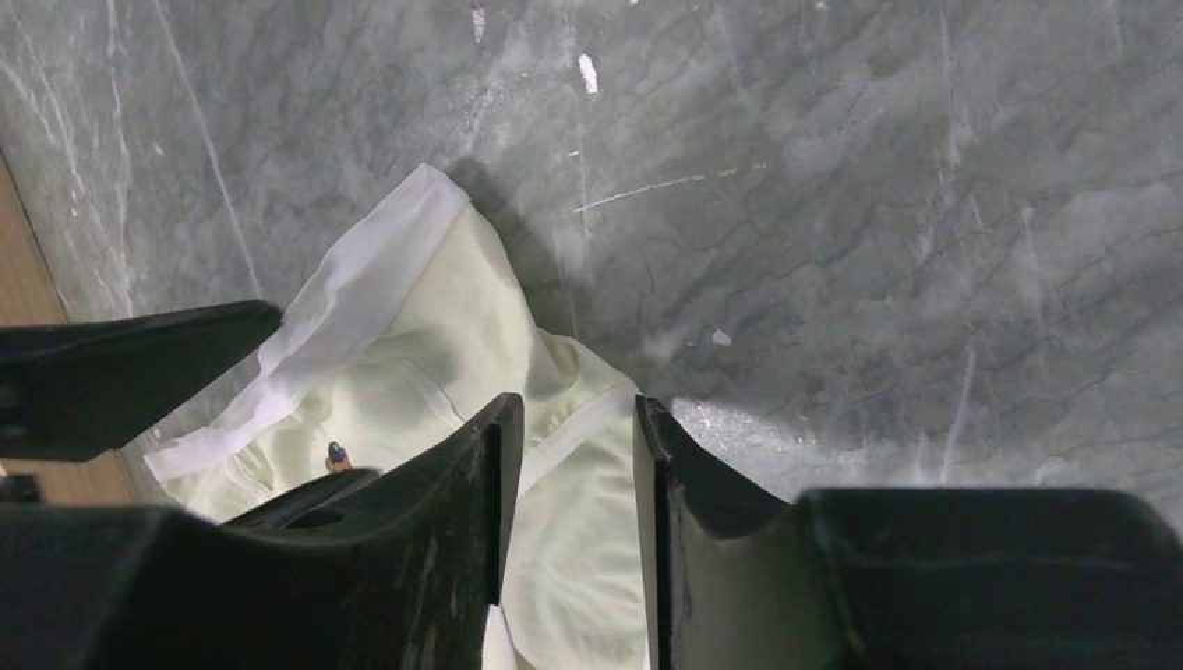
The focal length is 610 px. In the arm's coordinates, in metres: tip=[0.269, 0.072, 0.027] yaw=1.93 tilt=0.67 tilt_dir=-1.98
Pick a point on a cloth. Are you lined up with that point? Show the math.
Cloth: pixel (408, 338)
Going straight down, the gripper lands at: (605, 385)
Offset right in the picture ≈ -0.064 m
Offset up in the picture ≈ 0.003 m
Picture right, in the arm's axes = (cos(yaw), sin(yaw)) = (cos(1.93), sin(1.93)) = (-0.352, 0.936)
Picture up, in the arm's axes = (-sin(yaw), cos(yaw)) = (-0.936, -0.352)
Move = offset right * picture right + offset up * picture up = -0.064 * (-0.352, 0.936) + 0.003 * (-0.936, -0.352) = (0.020, -0.061) m
New position = tip + move = (0.269, 0.072) + (0.020, -0.061) = (0.289, 0.011) m
Length of the move = sqrt(0.020^2 + (-0.061)^2) = 0.064 m
Lined up (within 0.02 m)? 0.064 >= 0.02, so no
